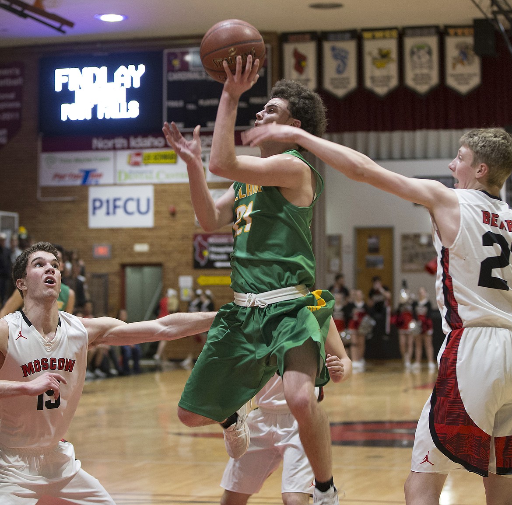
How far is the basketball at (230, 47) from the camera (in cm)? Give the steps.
Endpoints: (199, 51), (265, 51)
True size ≈ 28.7 cm
Apparent size = 265 - 199 = 66 px
Focal length ≈ 740 px
Distance = focal length · true size / apparent size = 740 · 28.7 / 66 = 321.8 cm
